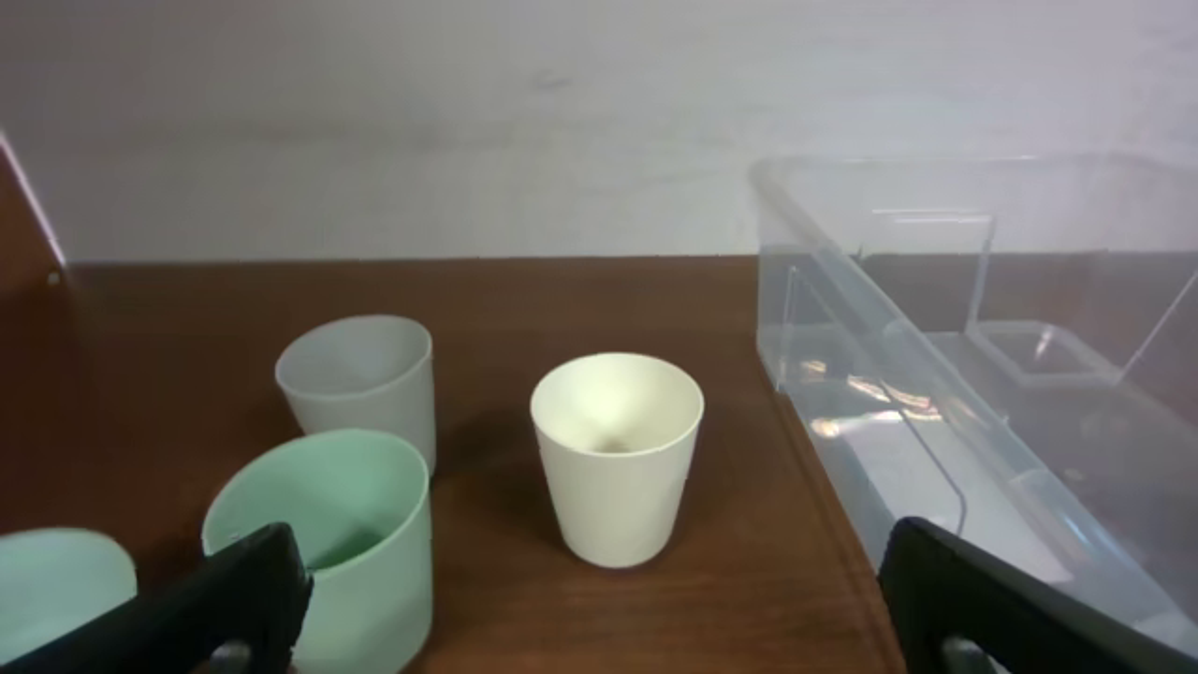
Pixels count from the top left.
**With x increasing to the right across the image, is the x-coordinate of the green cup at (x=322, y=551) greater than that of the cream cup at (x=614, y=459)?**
no

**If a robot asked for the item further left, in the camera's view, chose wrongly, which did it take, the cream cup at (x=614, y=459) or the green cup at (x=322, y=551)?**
the cream cup

